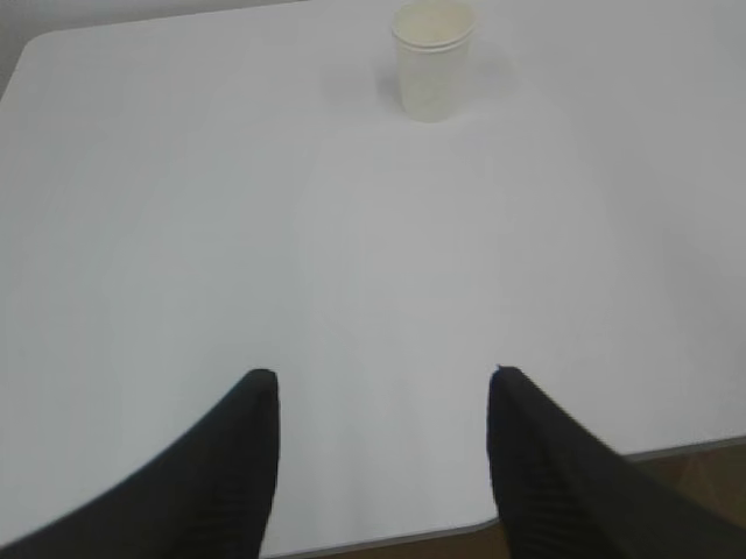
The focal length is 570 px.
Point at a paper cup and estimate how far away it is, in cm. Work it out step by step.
Pixel: (434, 58)
Endpoints: (398, 61), (463, 61)
Size in pixels = 463 - 398 = 65 px
Real size ≈ 5.4 cm
Depth = focal length * real size / size in pixels = 570 * 5.4 / 65 = 47.4 cm
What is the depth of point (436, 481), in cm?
32.6
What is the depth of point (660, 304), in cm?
38.7
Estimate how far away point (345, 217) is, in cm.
45.2
